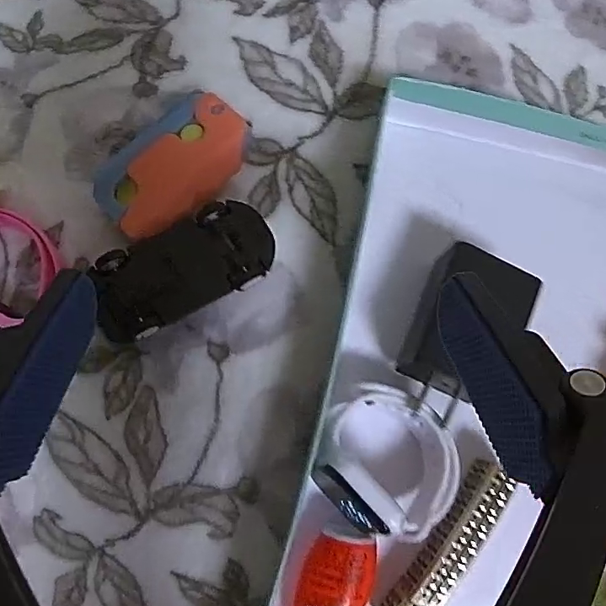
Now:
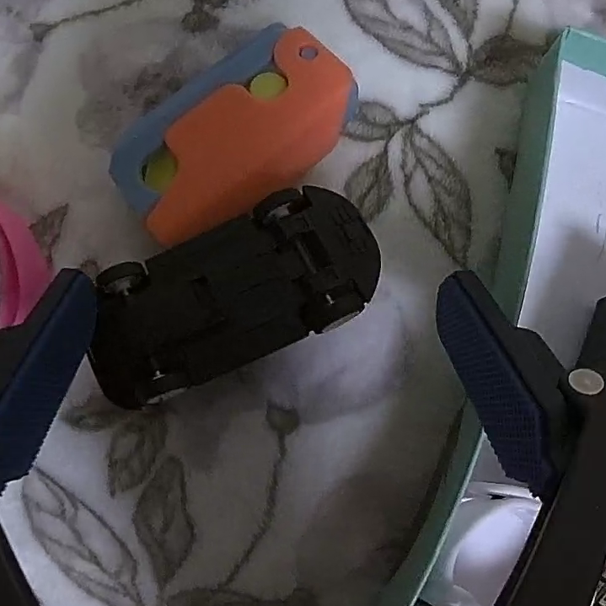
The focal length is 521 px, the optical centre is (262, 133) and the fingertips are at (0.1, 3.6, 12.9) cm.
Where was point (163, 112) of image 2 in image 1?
[124, 155]
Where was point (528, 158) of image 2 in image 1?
[370, 171]
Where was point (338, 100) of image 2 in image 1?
[238, 140]
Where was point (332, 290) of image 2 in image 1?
[246, 263]
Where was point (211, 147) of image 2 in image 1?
[158, 175]
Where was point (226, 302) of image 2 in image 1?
[183, 270]
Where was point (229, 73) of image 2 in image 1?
[166, 126]
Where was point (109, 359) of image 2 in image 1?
[108, 315]
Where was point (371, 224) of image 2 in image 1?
[267, 220]
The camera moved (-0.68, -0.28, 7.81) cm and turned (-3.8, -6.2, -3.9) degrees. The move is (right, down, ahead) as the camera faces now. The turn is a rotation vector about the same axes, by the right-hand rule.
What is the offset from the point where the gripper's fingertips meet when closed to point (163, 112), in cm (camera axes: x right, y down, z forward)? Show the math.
Match in image 1: (124, 155)
Lens distortion: too large to triangulate
Depth by eye ≈ 14.4 cm
Right of the camera = (x − centre x) × depth / focal length = (163 − 262) × 14.4 / 521 = -2.7 cm
Down from the camera = (y − centre y) × depth / focal length = (112 − 133) × 14.4 / 521 = -0.6 cm
From the fingertips = (right, down, depth) − fingertips = (-2.7, -0.6, 14.4) − (0.1, 3.6, 12.9) = (-2.8, -4.2, 1.5) cm
Would the fingertips close on that exact spot? no
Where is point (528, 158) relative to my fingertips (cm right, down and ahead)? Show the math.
Match in image 1: (370, 171)
Lens distortion: too large to triangulate
Depth by eye ≈ 13.3 cm
Right of the camera ≈ 7.5 cm
Down from the camera ≈ 0.7 cm
From the fingertips = (right, down, depth) − fingertips = (7.5, 0.7, 13.3) − (0.1, 3.6, 12.9) = (7.4, -2.9, 0.4) cm
Would the fingertips close on that exact spot? no
